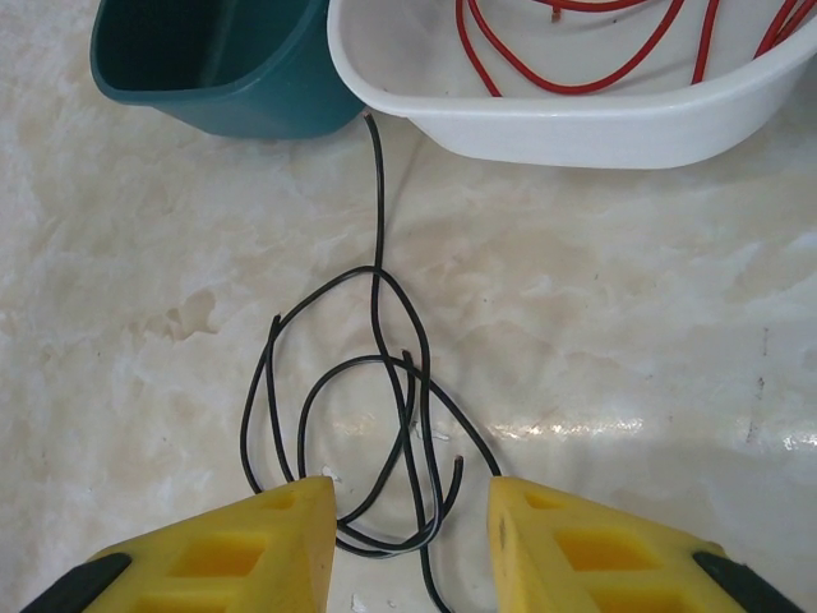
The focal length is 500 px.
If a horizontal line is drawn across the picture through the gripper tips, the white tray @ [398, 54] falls above it.
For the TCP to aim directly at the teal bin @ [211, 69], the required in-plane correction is 12.3cm left and 7.3cm up.
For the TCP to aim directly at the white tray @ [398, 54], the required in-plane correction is 0.4cm left and 7.9cm up.
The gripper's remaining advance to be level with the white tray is 17.2cm.
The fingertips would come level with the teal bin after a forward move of 27.9cm.
